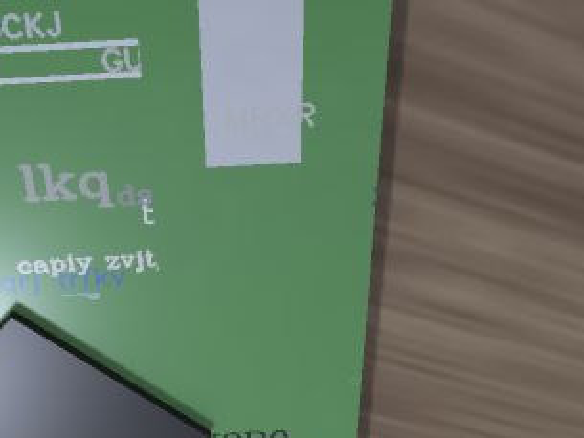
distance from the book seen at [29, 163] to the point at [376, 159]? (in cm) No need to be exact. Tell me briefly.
approx 7 centimeters
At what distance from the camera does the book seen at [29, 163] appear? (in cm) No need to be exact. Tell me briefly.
Roughly 16 centimeters.
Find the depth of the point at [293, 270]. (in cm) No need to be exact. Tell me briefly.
Around 18 centimeters.
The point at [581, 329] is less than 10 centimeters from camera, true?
no
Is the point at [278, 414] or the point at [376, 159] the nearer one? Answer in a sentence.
Pretty sure it's the point at [376, 159].
